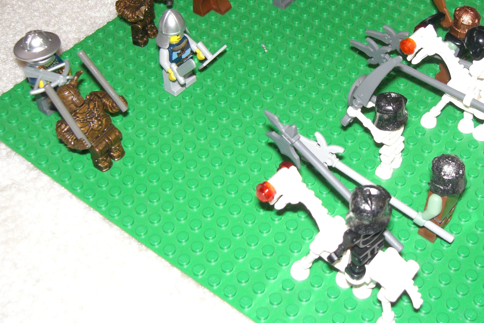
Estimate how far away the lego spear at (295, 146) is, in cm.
27.0
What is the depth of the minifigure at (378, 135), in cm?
30.5
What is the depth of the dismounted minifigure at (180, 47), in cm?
33.8
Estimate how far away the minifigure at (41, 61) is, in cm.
32.8
